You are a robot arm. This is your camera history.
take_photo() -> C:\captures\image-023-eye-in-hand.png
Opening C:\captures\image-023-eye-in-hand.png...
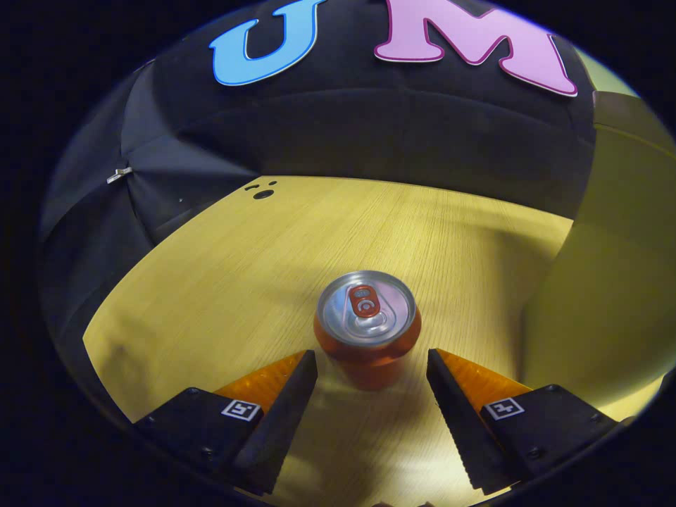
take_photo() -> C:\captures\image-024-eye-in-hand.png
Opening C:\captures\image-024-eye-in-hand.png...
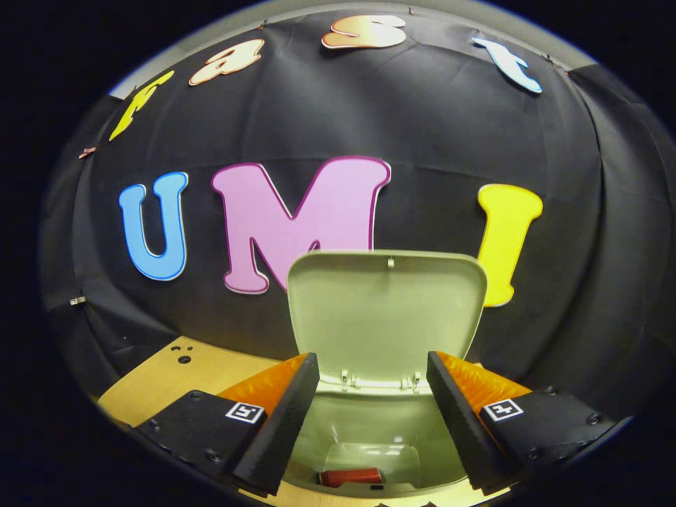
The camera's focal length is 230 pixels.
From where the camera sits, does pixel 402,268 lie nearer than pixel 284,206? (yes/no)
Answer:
Yes.
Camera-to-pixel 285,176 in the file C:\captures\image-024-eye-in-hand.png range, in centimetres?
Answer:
38.3
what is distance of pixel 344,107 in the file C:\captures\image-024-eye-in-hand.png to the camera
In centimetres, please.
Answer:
33.1
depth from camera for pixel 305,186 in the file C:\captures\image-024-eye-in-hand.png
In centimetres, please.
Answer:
38.4
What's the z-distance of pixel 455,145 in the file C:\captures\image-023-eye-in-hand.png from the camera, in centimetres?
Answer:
34.3
